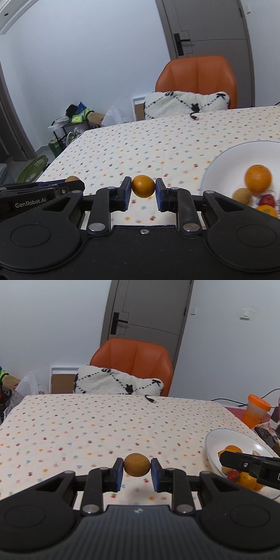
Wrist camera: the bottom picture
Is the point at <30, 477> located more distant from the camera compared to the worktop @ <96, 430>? No
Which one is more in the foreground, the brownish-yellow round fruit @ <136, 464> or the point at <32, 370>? The brownish-yellow round fruit @ <136, 464>
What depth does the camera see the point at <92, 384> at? Approx. 783 mm
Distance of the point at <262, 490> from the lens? Approx. 222 mm
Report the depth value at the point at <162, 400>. Approx. 524 mm
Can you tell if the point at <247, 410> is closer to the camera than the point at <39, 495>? No
